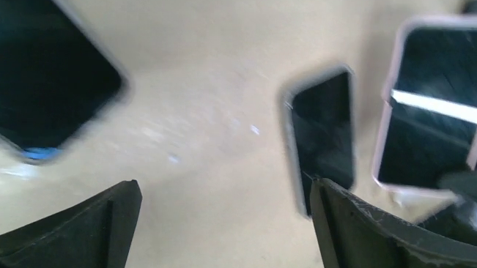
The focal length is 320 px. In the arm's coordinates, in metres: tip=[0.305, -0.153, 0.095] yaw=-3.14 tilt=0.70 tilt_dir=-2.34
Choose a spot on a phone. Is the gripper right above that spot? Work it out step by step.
Phone: pixel (21, 74)
Where the gripper would land: (167, 131)
Gap right in the image ≈ -0.077 m
Gap up in the image ≈ 0.045 m
Image right, in the arm's axes = (cos(yaw), sin(yaw)) = (cos(-3.14), sin(-3.14)) = (-1.000, -0.002)
Image up, in the arm's axes = (-sin(yaw), cos(yaw)) = (0.002, -1.000)
Move = gap right × image right + gap up × image up = -0.077 × (-1.000, -0.002) + 0.045 × (0.002, -1.000) = (0.077, -0.045) m
Target = tip + move = (0.305, -0.153) + (0.077, -0.045) = (0.382, -0.198) m
Distance to move = √(0.077² + (-0.045)²) = 0.089 m
Lined up (within 0.02 m)? 0.089 ≥ 0.02, so no
